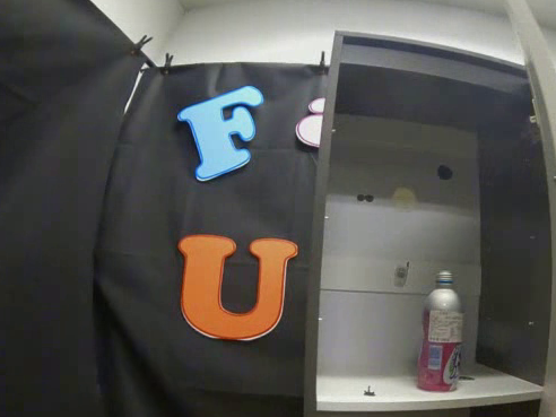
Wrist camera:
Given the silver bottle near (441, 332) and the point at (84, 353), return the one farther from the camera.
Answer:
The point at (84, 353) is the more distant one.
Quick one: the point at (168, 344) or the grey cabinet near (424, 400), which is farther out from the camera?
Answer:
The point at (168, 344), it's more distant.
does the camera sit more than 70 inches from the point at (190, 335)
Reply YES or NO.
Answer:
NO
From the camera's point of view, is the point at (320, 362) more than 39 inches away? Reply YES or NO.
Answer:
NO
